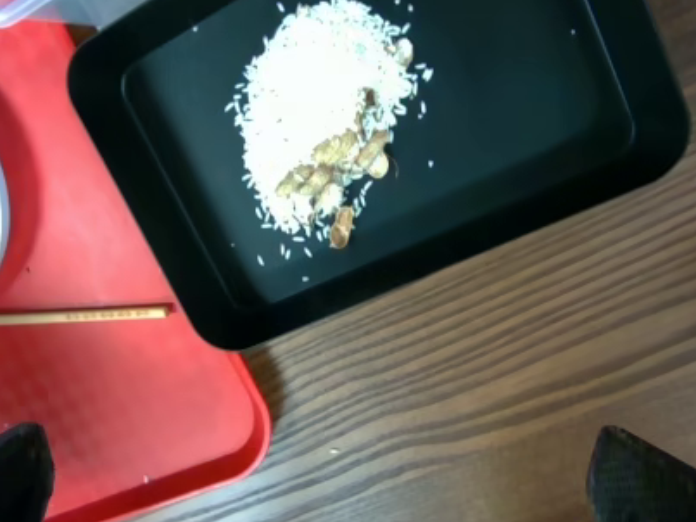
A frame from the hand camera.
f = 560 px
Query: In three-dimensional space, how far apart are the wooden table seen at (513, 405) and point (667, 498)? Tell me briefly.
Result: 27.8 centimeters
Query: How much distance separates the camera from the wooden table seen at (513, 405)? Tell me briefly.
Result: Maybe 34.3 centimeters.
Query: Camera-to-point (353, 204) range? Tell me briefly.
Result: Point (353, 204) sits about 31.9 centimeters away.
